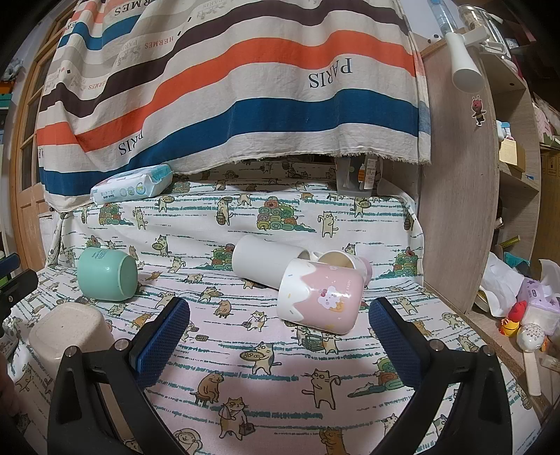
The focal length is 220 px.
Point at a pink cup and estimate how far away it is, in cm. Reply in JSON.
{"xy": [319, 296], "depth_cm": 22.6}
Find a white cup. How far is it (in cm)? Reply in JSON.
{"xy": [261, 261], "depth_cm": 33.9}
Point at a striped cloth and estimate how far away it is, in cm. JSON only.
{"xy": [195, 86], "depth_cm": 35.1}
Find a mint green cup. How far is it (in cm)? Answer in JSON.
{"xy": [107, 274], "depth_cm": 24.5}
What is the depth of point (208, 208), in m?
0.395
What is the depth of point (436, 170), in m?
0.322
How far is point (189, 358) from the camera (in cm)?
19.6
